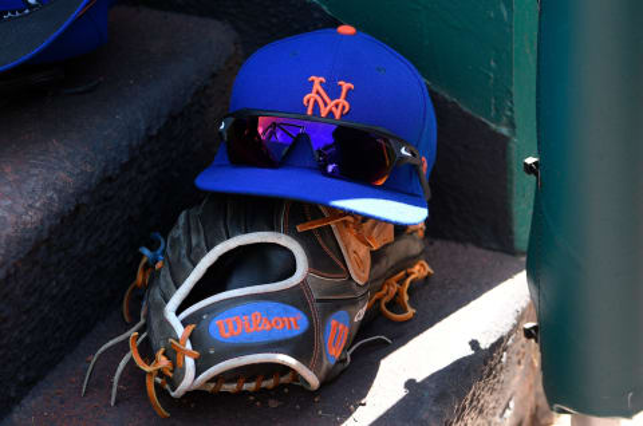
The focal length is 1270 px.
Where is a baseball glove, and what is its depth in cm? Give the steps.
Location: (265, 295)
Edge pixels: (94, 357), (423, 244)
Size in pixels = sqrt((423 - 94)**2 + (357 - 244)**2) = 348 px
True size ~ 26.8 cm
Depth = focal length * true size / size in pixels = 1270 * 26.8 / 348 = 97.8 cm
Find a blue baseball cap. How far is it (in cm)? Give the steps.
Location: (367, 106)
Edge pixels: (231, 101), (434, 141)
Size in pixels = sqrt((434 - 231)**2 + (141 - 101)**2) = 207 px
True size ~ 16.7 cm
Depth = focal length * true size / size in pixels = 1270 * 16.7 / 207 = 102.5 cm
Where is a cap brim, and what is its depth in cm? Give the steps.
Location: (316, 192)
Edge pixels: (201, 173), (426, 210)
Size in pixels = sqrt((426 - 201)**2 + (210 - 173)**2) = 228 px
True size ~ 17.7 cm
Depth = focal length * true size / size in pixels = 1270 * 17.7 / 228 = 98.6 cm
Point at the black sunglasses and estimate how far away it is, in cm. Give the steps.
Location: (324, 144)
Edge pixels: (220, 127), (423, 162)
Size in pixels = sqrt((423 - 220)**2 + (162 - 127)**2) = 206 px
True size ~ 16.7 cm
Depth = focal length * true size / size in pixels = 1270 * 16.7 / 206 = 103.0 cm
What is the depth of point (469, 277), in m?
1.17
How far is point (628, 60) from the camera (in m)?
0.84
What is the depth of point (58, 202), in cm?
99.6
